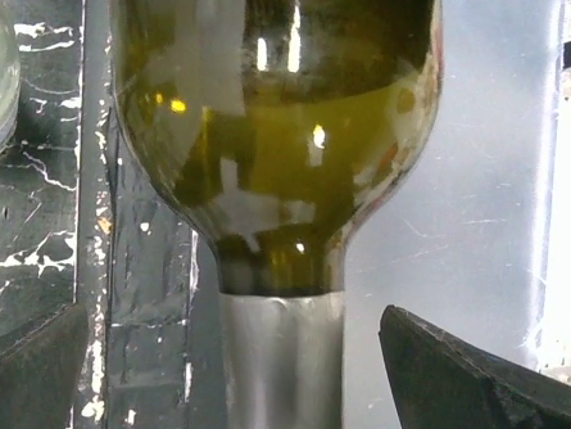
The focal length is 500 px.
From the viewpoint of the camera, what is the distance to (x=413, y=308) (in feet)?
1.690

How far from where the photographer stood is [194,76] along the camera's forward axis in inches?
3.77

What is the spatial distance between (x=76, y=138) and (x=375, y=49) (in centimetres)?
30.9

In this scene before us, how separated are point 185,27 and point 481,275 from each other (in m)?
0.533

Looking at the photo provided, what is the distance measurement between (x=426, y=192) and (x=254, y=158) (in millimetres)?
450

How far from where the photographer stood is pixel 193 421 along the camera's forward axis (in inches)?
15.64

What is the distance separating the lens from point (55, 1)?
353mm

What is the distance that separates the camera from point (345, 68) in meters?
0.097

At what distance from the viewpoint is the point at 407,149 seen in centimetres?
11.2

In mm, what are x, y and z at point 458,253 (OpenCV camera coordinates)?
(182, 42, 546)

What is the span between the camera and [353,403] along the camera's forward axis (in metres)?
0.477

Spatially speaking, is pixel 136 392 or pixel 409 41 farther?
pixel 136 392

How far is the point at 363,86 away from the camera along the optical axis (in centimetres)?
10.0

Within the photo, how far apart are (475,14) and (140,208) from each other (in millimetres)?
407

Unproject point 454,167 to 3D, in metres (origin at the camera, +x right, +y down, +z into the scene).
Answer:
(0.174, -0.048, 0.542)

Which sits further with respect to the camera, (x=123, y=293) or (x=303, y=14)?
(x=123, y=293)

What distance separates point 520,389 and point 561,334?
62.9 centimetres

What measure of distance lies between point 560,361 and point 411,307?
25.3cm

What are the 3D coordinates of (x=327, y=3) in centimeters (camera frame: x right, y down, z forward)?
(0.7, -3.8, 9.4)

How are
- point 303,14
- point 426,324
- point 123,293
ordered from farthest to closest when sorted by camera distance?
point 123,293 > point 426,324 > point 303,14

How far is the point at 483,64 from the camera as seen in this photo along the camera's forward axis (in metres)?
0.562

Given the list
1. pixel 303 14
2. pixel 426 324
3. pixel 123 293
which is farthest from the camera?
pixel 123 293

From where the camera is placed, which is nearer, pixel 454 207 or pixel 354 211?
pixel 354 211
